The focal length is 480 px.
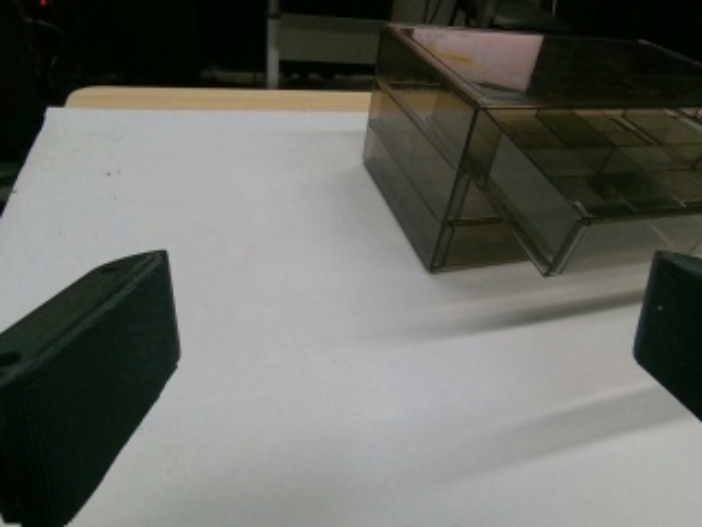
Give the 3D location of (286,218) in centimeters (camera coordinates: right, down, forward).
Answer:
(-4.1, -2.9, 31.0)

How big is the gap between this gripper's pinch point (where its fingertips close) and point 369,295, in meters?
0.156

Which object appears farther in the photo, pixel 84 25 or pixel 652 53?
pixel 84 25

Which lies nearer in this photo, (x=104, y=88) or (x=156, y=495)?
(x=156, y=495)

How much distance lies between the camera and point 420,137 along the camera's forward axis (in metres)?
0.278

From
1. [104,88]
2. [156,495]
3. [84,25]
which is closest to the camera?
[156,495]

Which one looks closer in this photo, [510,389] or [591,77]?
[510,389]

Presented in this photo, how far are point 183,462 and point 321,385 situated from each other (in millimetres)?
64

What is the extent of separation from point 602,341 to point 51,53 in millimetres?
1626

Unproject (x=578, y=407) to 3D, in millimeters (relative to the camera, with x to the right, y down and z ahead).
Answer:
(110, 70, 224)

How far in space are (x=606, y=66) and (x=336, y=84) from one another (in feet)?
5.217

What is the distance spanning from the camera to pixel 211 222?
29.7 centimetres

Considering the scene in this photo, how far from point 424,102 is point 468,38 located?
0.246 feet

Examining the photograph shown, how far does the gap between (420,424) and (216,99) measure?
371mm

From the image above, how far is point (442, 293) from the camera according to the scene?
27.3 cm

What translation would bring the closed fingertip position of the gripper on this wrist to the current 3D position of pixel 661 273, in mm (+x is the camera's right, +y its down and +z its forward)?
(41, 0, -27)

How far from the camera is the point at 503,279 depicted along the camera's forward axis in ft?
0.947

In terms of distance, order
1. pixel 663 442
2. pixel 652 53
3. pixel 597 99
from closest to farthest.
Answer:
pixel 663 442
pixel 597 99
pixel 652 53

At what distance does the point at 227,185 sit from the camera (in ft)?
1.077

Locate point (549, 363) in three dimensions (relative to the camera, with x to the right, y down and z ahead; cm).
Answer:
(10.4, 5.2, 24.3)

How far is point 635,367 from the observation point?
247mm

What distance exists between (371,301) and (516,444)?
102 millimetres

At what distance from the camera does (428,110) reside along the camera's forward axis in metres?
0.264

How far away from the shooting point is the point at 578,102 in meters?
0.242

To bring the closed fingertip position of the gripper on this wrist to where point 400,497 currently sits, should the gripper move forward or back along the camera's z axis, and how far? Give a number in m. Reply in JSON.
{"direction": "forward", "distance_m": 0.073}

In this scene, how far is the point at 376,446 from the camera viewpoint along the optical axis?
199 millimetres

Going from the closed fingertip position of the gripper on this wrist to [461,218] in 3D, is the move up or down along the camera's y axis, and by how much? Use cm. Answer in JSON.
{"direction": "up", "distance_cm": 2.7}
